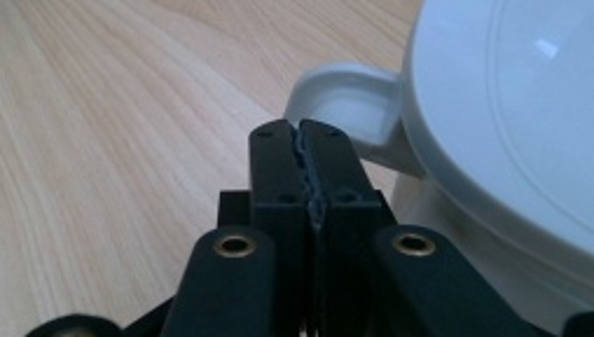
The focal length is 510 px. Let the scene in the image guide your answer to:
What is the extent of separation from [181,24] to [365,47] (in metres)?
0.095

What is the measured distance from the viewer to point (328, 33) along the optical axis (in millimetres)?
261

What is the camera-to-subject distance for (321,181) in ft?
0.277

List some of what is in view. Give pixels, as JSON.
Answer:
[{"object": "container", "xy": [576, 127]}]

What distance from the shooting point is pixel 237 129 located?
21.7 centimetres

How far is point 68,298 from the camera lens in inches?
6.57

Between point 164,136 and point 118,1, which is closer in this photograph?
point 164,136

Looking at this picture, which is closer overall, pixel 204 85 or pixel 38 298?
pixel 38 298

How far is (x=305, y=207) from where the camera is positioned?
81 mm

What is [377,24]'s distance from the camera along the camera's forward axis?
10.66 inches

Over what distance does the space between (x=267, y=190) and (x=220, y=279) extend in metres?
0.022

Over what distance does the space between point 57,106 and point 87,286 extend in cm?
8.3

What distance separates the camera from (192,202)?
0.638 feet

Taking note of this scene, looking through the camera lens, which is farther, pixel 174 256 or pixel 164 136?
pixel 164 136

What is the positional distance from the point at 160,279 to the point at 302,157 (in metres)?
0.100

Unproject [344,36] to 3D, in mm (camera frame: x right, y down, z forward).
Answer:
(24, -69, 262)

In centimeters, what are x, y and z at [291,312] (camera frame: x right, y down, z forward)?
(-0.1, 2.2, 8.1)

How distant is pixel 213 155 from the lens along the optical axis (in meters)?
0.208
